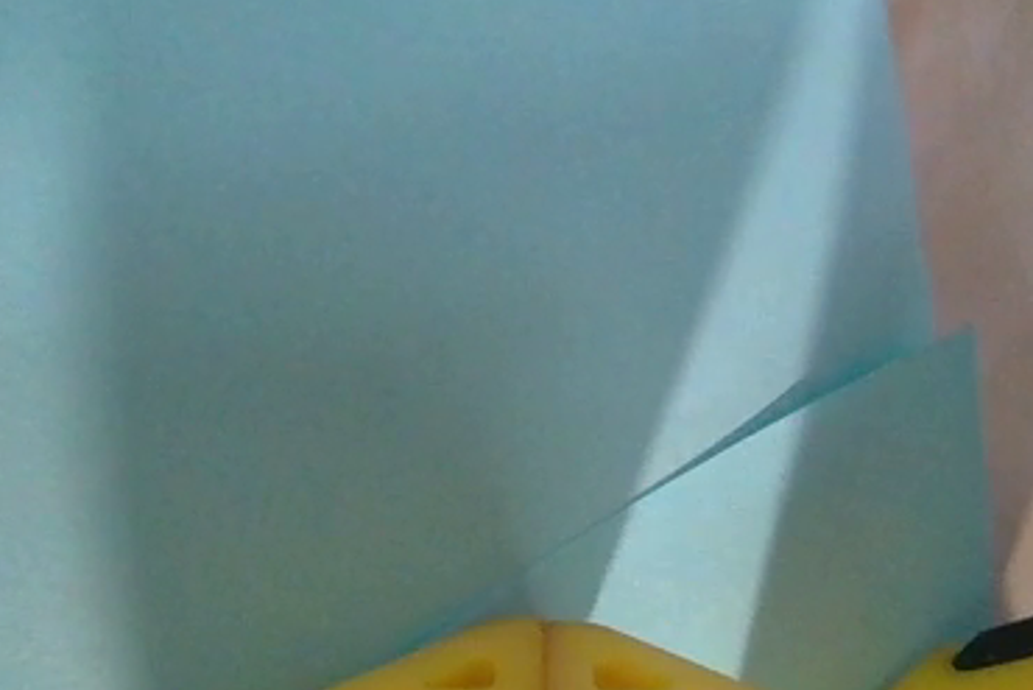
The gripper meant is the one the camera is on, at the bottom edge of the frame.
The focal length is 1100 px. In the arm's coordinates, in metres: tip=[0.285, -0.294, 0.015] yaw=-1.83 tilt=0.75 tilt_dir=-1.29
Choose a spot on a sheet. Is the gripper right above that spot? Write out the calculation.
Sheet: pixel (275, 101)
Spot straight below the gripper: (527, 669)
Offset right in the picture ~ -0.023 m
Offset up in the picture ~ 0.048 m
Picture right, in the arm's axes = (cos(yaw), sin(yaw)) = (cos(-1.83), sin(-1.83)) = (-0.256, -0.967)
Picture up, in the arm's axes = (-sin(yaw), cos(yaw)) = (0.967, -0.256)
Move = offset right * picture right + offset up * picture up = -0.023 * (-0.256, -0.967) + 0.048 * (0.967, -0.256) = (0.052, 0.010) m
New position = tip + move = (0.285, -0.294) + (0.052, 0.010) = (0.337, -0.284) m
Distance to move = sqrt(0.052**2 + 0.010**2) = 0.053 m
Lined up (within 0.02 m)? 0.053 >= 0.02, so no
